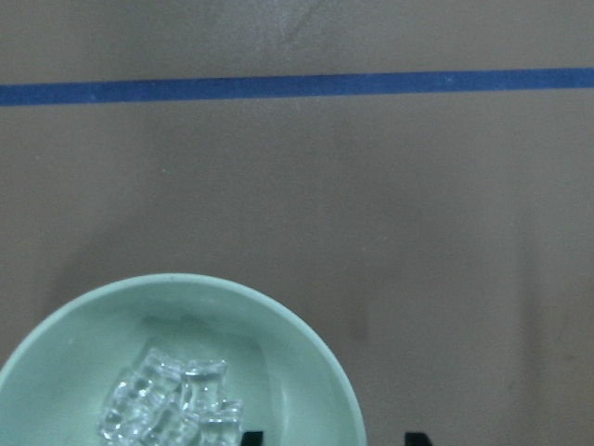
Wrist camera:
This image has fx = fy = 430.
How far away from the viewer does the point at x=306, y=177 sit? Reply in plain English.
Roughly 205 mm from the viewpoint.

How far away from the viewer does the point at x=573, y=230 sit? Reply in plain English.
Roughly 211 mm from the viewpoint.

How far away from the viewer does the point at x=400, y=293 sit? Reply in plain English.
Roughly 207 mm from the viewpoint.

